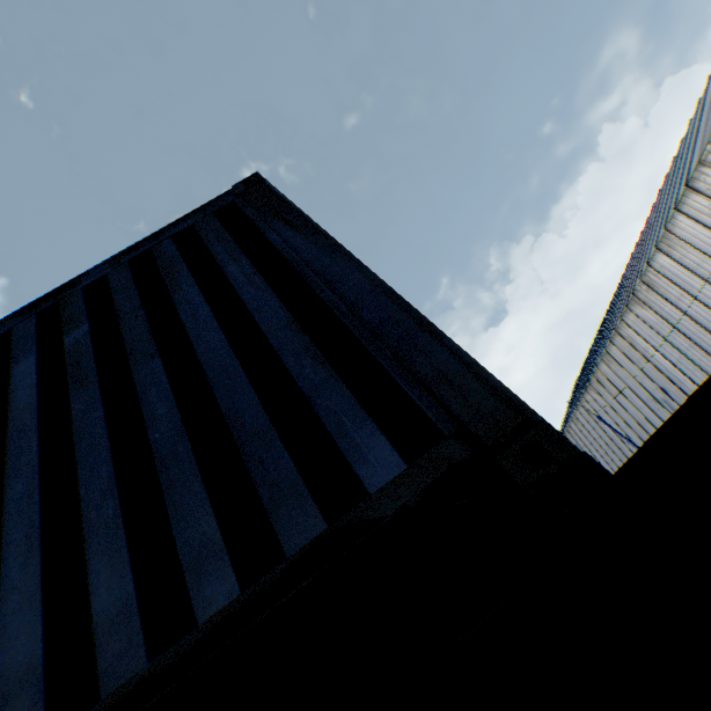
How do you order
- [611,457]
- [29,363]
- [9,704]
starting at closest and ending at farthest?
1. [9,704]
2. [29,363]
3. [611,457]

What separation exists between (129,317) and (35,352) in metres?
0.67

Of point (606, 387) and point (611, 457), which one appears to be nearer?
point (606, 387)

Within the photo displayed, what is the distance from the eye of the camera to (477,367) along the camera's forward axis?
4.99 feet

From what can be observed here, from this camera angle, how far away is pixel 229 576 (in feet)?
4.31

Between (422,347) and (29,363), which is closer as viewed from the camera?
(422,347)

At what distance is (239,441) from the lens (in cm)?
162

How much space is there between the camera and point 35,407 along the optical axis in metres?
2.09

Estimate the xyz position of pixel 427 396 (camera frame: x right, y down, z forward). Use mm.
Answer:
(296, 170, 1523)

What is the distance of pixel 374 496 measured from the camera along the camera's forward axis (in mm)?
1346

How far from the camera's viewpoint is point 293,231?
242 centimetres

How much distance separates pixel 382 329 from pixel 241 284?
3.31 feet

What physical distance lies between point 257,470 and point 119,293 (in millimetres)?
1814

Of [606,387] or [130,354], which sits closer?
[130,354]

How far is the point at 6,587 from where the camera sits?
1.50m

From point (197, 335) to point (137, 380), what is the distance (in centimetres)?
39

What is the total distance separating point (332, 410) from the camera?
62.8 inches

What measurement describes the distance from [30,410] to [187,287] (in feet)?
3.58

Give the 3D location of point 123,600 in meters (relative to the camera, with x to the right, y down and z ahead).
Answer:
(-0.86, 0.90, 1.36)

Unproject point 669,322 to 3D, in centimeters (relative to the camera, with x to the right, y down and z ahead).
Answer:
(2162, -226, 2549)

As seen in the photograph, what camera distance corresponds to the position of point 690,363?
2511 centimetres

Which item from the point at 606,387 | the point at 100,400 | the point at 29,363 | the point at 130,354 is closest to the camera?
the point at 100,400

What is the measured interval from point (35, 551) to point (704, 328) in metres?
31.9
